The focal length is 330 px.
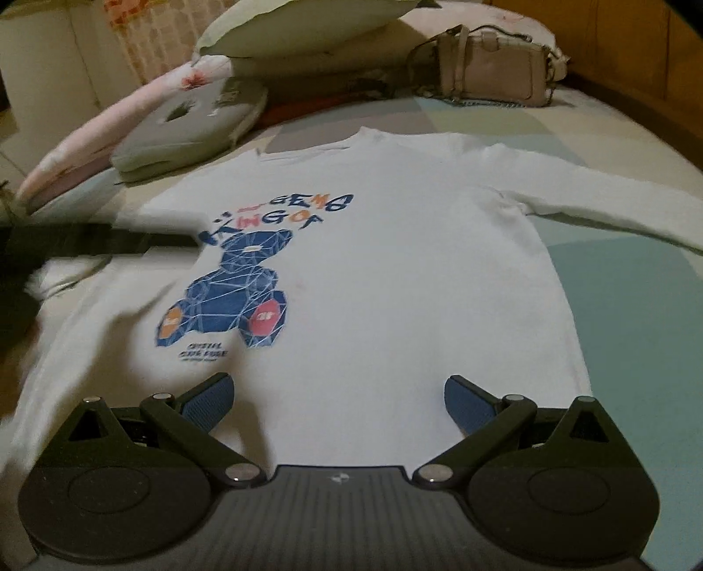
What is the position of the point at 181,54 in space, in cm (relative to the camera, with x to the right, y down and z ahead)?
(-116.3, -178.9, 165.0)

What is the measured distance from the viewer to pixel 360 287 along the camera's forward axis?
19.4 cm

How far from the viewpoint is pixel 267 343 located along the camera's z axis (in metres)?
0.179

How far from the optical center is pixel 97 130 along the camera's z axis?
0.646m

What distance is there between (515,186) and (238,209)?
25.7cm

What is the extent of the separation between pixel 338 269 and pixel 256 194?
0.532ft

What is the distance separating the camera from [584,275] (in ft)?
0.544

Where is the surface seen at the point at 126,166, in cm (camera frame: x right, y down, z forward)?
(-39.3, -24.6, 46.6)

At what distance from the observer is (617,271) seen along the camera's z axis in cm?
16.1

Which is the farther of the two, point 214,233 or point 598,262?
point 214,233

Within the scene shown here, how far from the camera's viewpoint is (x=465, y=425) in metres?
0.104

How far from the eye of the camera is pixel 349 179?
0.963 ft

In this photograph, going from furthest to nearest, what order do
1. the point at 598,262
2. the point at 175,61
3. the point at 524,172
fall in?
the point at 175,61 > the point at 524,172 > the point at 598,262

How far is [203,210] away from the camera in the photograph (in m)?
0.322

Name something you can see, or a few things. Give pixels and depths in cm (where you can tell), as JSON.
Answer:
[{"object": "beige leather handbag", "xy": [488, 70], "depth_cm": 42.8}, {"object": "bed", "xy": [637, 281]}]

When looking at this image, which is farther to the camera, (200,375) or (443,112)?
(443,112)

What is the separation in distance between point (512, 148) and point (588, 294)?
235mm

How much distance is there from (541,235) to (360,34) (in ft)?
1.806
